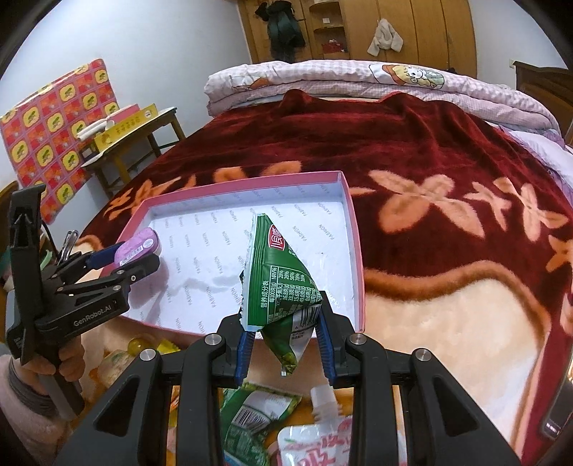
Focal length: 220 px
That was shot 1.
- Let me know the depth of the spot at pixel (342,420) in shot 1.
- 90 millimetres
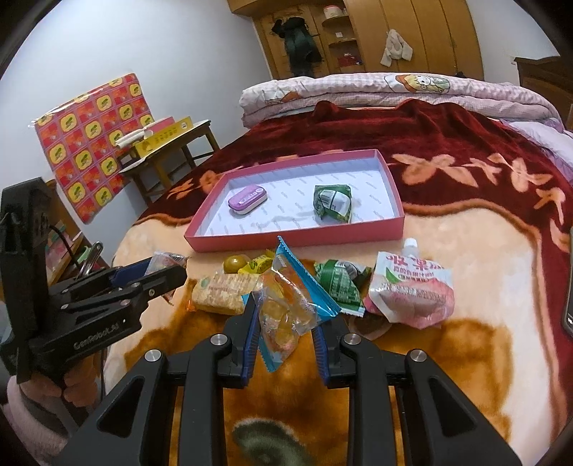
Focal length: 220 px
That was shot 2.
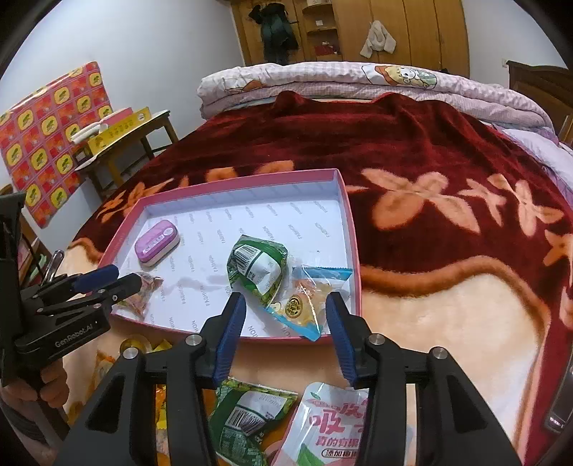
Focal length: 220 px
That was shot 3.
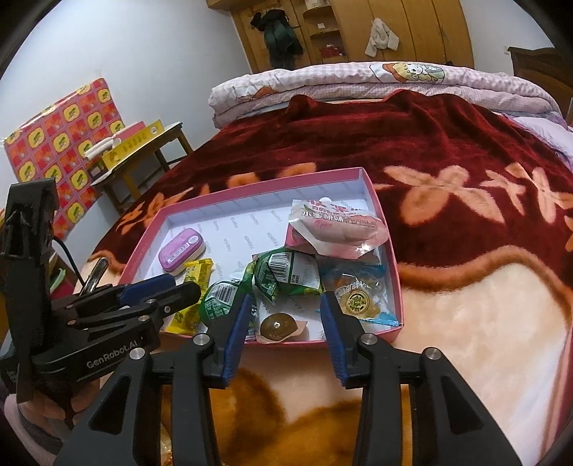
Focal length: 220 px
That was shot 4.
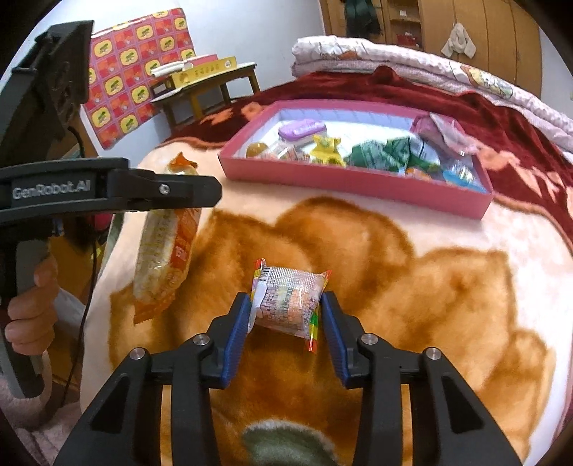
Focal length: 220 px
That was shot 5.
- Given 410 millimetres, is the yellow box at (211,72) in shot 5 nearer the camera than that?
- no
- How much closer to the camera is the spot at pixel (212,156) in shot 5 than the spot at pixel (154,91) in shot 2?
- 906 millimetres
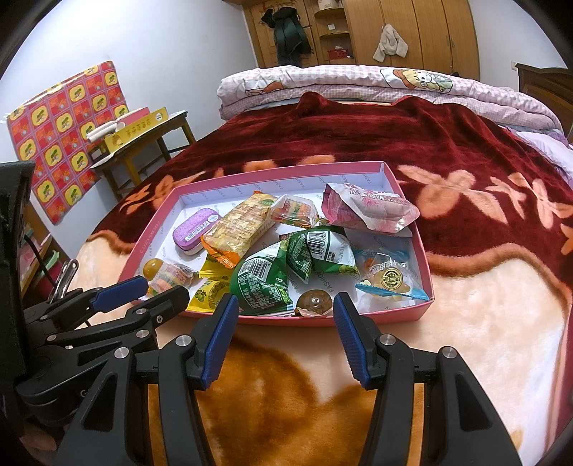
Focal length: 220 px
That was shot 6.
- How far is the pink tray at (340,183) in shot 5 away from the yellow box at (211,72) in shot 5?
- 1327 millimetres
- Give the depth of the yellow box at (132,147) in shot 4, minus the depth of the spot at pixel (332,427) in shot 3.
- 865 millimetres
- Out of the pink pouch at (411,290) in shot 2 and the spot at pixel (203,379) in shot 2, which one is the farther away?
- the pink pouch at (411,290) in shot 2
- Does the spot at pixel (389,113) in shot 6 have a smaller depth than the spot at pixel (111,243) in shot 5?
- no
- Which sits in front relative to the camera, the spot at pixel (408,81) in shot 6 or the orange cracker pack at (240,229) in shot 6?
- the orange cracker pack at (240,229) in shot 6
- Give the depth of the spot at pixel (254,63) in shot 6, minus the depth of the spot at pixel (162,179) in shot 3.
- 2103 millimetres
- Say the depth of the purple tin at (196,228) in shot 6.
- 225 millimetres
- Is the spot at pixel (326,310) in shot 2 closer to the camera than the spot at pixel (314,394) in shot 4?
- yes
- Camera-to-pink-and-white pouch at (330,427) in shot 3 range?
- 82 millimetres
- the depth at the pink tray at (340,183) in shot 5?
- 187 millimetres
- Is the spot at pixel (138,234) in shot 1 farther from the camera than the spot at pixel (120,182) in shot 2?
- no
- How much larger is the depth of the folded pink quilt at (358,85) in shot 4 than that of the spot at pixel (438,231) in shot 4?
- 530 millimetres
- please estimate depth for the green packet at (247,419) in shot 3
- 90 millimetres
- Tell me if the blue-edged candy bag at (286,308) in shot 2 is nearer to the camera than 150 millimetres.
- yes
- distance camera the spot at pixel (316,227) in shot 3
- 216 millimetres
